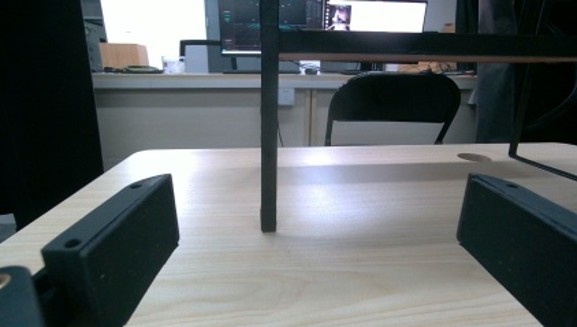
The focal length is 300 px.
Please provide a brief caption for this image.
Gripper's view across an office tabletop

Find the depth of the spot at pixel (107, 293). In millimetres, please. A rough figure will do. Number only.
62

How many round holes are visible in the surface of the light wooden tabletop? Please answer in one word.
One

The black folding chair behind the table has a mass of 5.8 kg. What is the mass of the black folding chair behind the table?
5.8 kg

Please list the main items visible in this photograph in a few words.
Wooden table, black frame, chair, desk, monitors, gripper jaws

